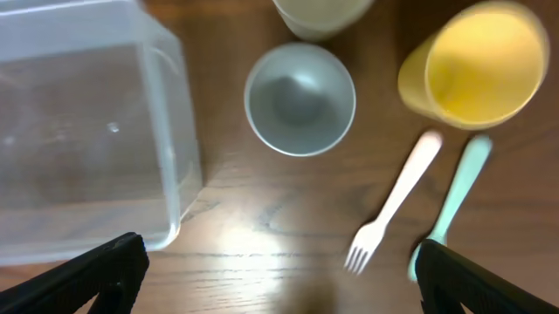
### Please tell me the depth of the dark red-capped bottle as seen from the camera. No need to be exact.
Not found.

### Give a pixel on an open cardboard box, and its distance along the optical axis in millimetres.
Not in the image.

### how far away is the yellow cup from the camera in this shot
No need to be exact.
232 mm.

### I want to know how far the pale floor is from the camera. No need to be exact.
Not found.

